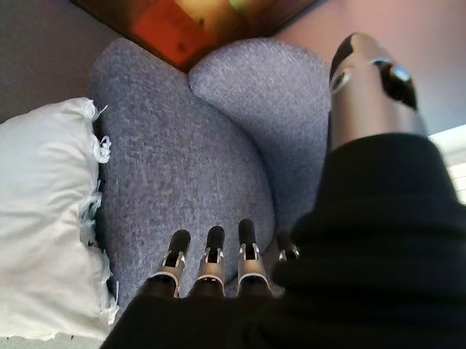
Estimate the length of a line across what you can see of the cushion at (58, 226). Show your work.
Actual size ≈ 36.9 cm
Edges: (58, 103), (58, 331)
Apparent size = 331 − 103 = 228 px
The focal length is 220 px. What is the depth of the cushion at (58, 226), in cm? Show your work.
Depth = focal length × actual size / apparent size = 220 × 36.9 / 228 = 35.6 cm
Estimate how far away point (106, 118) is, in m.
0.458
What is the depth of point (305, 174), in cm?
82.7
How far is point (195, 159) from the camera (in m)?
0.535
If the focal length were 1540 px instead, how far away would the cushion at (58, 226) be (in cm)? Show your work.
Depth = focal length × actual size / apparent size = 1540 × 36.9 / 228 = 249.2 cm
